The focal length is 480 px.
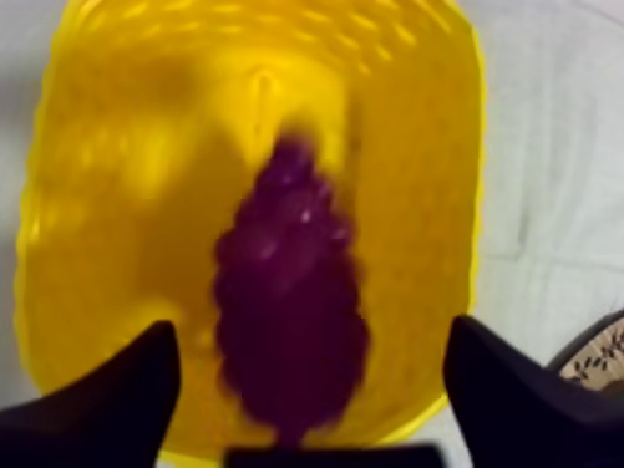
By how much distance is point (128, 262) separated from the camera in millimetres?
268

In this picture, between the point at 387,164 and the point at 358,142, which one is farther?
the point at 358,142

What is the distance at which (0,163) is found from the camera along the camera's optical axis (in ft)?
0.912

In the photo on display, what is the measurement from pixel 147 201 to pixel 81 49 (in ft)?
0.374

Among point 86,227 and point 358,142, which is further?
point 358,142

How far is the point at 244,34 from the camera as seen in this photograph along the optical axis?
0.900 feet

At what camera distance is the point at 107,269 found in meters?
0.241

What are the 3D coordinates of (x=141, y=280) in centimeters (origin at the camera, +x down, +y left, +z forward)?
(2.8, 10.4, 28.0)

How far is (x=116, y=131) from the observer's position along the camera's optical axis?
0.247m

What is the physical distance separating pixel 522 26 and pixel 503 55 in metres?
0.035

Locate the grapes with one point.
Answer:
[289, 293]

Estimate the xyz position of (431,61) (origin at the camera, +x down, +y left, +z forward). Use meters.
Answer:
(-0.086, -0.060, 0.224)

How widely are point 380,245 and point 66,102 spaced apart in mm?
177

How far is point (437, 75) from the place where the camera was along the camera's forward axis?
0.221 metres

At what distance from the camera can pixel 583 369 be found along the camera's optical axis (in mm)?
309

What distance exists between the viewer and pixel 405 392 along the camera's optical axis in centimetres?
20.4

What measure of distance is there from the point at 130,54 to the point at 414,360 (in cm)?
21.5

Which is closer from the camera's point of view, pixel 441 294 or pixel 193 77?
pixel 441 294
